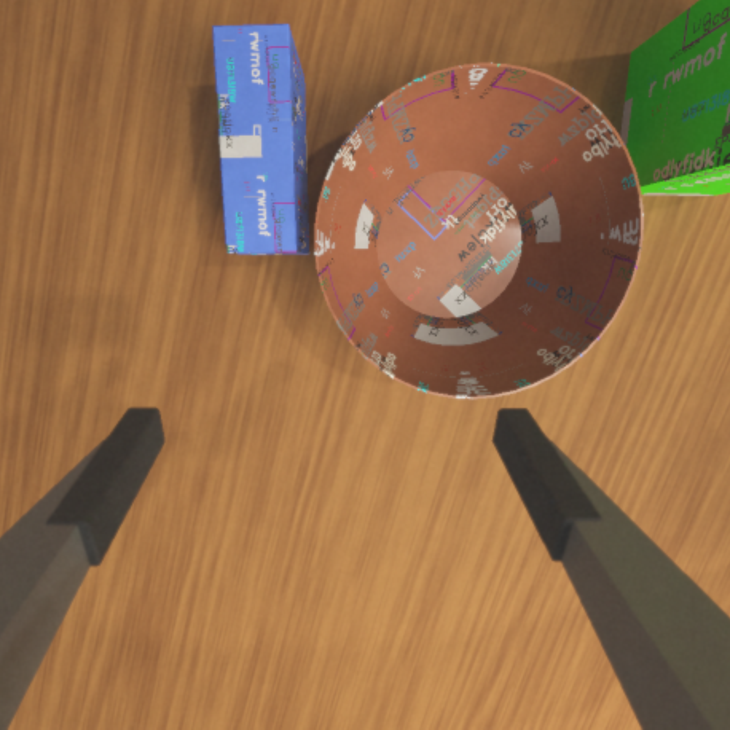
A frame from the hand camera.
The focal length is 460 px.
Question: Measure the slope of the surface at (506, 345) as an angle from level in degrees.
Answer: 64

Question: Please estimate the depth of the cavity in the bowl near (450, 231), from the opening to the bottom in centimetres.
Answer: 7.1

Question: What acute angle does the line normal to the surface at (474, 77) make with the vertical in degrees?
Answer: 75

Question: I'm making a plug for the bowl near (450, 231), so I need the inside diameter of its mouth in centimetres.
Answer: 15.5

